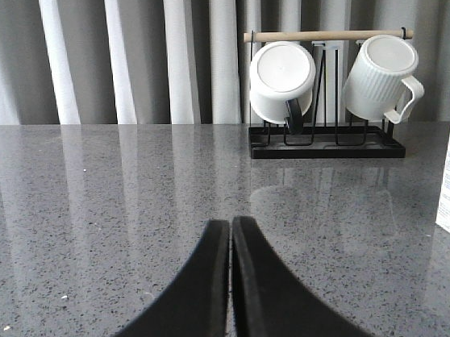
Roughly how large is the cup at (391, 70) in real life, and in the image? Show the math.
Real span: about 11.4 cm
Edge pixels: (370, 119), (405, 40)
Apparent span = sqrt((405 - 370)^2 + (119 - 40)^2) = 86 px
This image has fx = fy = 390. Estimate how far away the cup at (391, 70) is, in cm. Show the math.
Distance = focal length * real span / apparent span = 390 * 11.4 / 86 = 51.7 cm
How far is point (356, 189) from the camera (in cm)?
47.2
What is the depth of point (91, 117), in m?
0.790
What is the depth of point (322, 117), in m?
0.700
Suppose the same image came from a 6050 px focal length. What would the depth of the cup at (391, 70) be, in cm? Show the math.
Distance = focal length * real span / apparent span = 6050 * 11.4 / 86 = 802.0 cm
